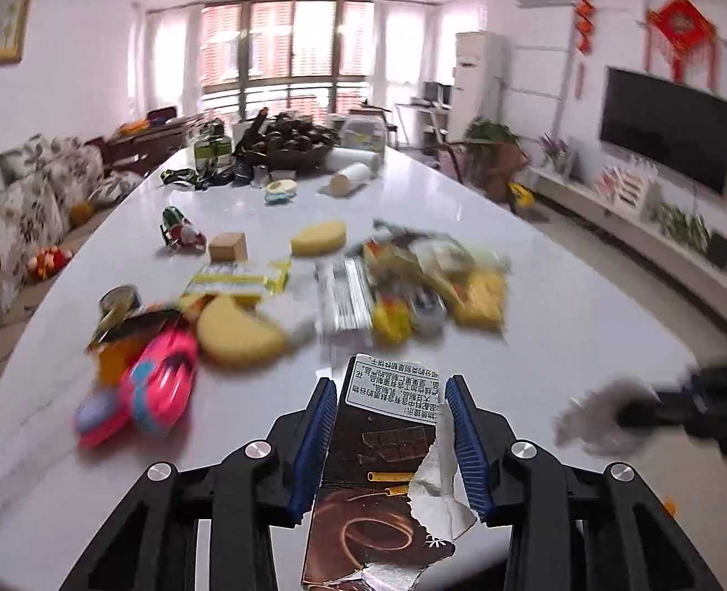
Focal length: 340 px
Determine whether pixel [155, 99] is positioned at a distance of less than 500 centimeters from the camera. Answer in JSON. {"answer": true}
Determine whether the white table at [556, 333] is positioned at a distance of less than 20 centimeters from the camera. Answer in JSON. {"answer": false}
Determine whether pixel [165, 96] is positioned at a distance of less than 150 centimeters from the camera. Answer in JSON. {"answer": false}
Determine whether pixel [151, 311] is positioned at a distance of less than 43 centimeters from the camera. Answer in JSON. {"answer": true}
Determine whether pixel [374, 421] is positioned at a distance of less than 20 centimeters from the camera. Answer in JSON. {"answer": true}
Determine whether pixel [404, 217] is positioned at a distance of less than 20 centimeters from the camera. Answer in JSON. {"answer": false}
